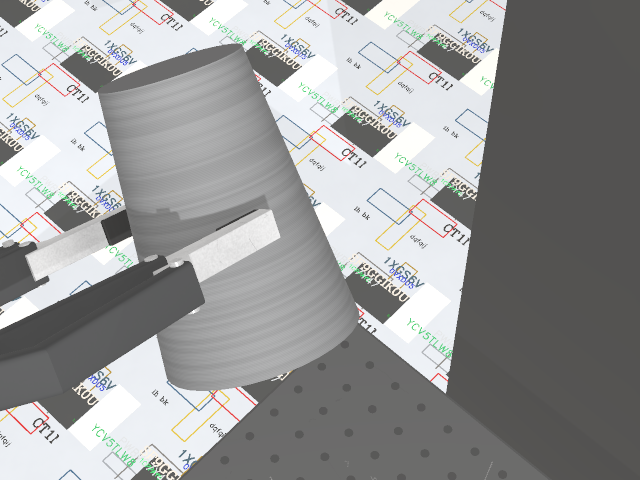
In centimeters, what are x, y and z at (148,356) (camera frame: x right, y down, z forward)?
(-24.0, 16.3, 175.2)

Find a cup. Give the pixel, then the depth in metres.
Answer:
[204,180], 0.436 metres

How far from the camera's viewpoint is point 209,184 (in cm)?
43.6

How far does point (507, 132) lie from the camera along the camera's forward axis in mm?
730

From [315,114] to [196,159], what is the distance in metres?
1.550

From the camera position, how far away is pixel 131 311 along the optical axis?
37.0cm

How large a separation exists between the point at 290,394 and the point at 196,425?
1022 millimetres

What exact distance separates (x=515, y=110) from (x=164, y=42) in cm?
142.2

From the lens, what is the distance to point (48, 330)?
0.378m

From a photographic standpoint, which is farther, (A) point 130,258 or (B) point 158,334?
(A) point 130,258

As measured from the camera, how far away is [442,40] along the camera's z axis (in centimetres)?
205.1

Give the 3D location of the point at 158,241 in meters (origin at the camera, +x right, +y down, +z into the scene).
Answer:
(-0.058, 0.001, 0.447)

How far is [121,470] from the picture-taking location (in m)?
1.663

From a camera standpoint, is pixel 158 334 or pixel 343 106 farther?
pixel 343 106

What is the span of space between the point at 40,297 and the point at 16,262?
1372mm

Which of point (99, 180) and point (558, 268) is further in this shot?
point (99, 180)

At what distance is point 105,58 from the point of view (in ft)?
6.707

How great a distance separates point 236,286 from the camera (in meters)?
0.443
